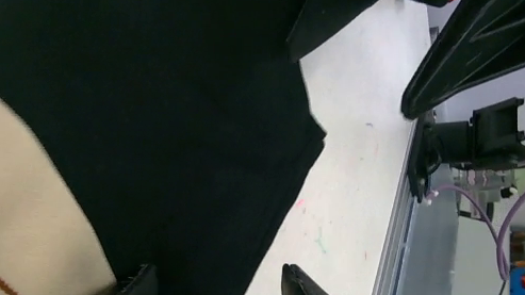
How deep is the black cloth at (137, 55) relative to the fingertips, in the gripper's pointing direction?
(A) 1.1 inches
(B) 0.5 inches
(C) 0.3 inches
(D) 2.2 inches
D
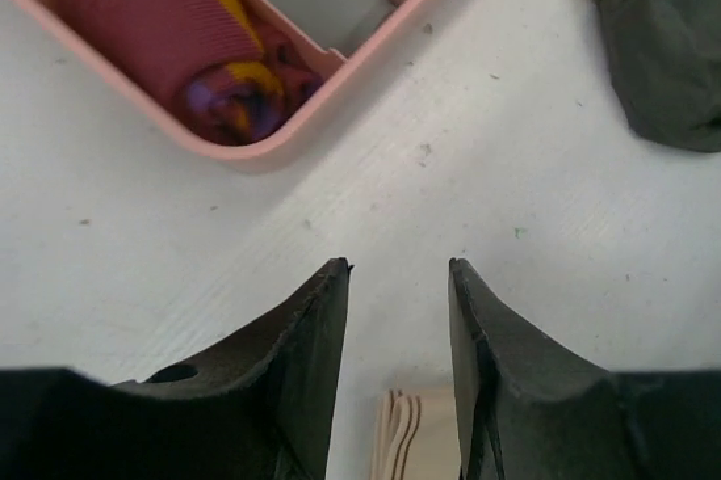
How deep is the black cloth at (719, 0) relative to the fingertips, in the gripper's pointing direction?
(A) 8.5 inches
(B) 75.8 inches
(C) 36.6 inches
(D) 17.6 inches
A
